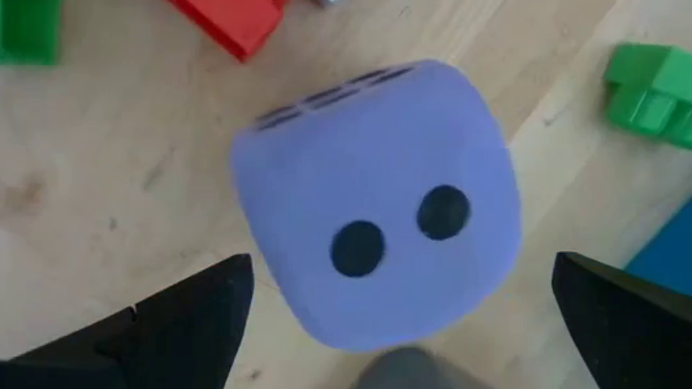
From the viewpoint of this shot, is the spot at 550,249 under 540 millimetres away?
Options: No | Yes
Yes
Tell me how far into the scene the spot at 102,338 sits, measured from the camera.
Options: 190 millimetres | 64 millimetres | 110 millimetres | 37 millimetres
64 millimetres
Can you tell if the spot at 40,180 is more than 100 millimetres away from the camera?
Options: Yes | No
Yes
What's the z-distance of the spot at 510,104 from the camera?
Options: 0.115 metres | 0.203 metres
0.203 metres
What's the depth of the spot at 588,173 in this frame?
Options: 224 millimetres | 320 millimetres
224 millimetres
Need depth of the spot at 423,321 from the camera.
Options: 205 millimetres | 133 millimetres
133 millimetres
